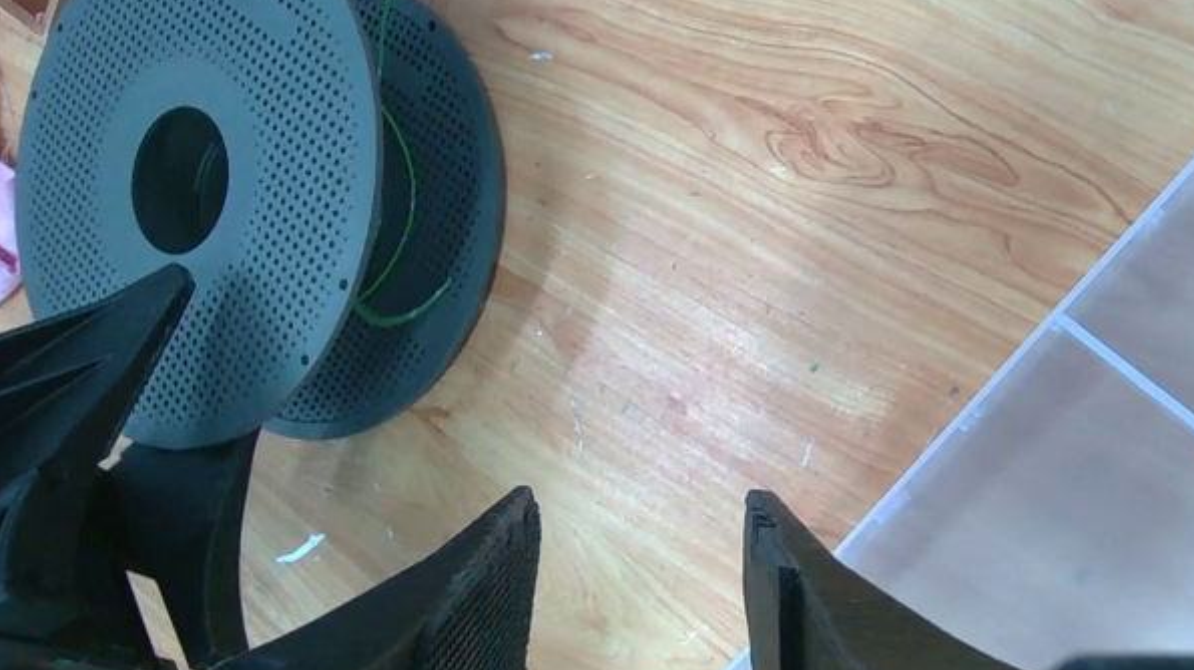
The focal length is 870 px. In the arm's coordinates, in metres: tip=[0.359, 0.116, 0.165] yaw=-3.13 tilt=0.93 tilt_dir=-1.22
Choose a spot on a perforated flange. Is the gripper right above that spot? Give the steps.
Perforated flange: pixel (199, 147)
Spot straight below the gripper: (843, 452)
Offset right in the picture ≈ -0.244 m
Offset up in the picture ≈ 0.116 m
Picture right, in the arm's axes = (cos(yaw), sin(yaw)) = (cos(-3.13), sin(-3.13)) = (-1.000, -0.012)
Picture up, in the arm's axes = (-sin(yaw), cos(yaw)) = (0.012, -1.000)
Move = offset right · picture right + offset up · picture up = -0.244 · (-1.000, -0.012) + 0.116 · (0.012, -1.000) = (0.245, -0.113) m
Target = tip + move = (0.359, 0.116) + (0.245, -0.113) = (0.604, 0.003) m
Distance to move = √(0.245² + (-0.113)²) = 0.270 m
Lined up (within 0.02 m)? 0.270 ≥ 0.02, so no
